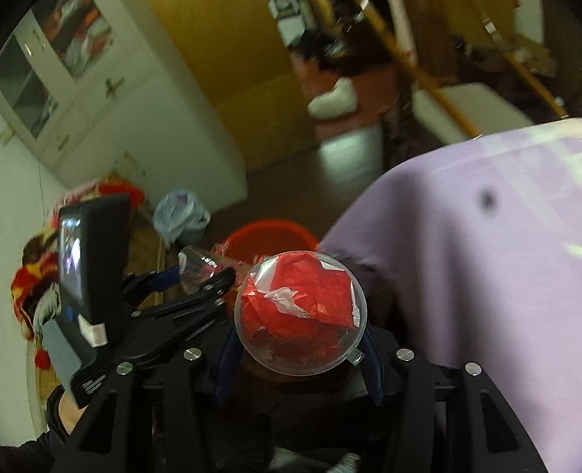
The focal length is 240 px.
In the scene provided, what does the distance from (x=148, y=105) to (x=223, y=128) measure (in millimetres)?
570

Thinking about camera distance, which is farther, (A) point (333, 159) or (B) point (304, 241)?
(A) point (333, 159)

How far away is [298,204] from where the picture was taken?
47.43 inches

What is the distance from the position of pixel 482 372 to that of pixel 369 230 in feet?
0.39

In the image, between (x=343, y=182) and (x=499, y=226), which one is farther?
(x=343, y=182)

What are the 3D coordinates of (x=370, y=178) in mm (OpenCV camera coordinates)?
(401, -297, 1156)

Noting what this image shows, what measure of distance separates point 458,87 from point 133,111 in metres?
1.28

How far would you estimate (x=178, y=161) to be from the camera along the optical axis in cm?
103.9

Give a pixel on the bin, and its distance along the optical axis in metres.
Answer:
(272,235), 0.413 metres

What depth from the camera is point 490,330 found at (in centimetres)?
7.7

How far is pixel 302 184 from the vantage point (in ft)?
4.22

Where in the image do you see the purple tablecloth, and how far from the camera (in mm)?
(494,274), 87 mm

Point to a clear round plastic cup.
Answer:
(299,313)

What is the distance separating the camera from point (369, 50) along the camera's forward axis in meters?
2.26

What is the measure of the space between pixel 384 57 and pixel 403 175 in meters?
3.40

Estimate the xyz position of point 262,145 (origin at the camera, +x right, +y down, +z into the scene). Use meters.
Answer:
(-0.188, -0.593, 1.487)

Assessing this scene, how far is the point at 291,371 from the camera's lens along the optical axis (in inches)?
3.42

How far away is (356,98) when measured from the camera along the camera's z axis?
76.21 inches

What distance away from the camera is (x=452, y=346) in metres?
0.09
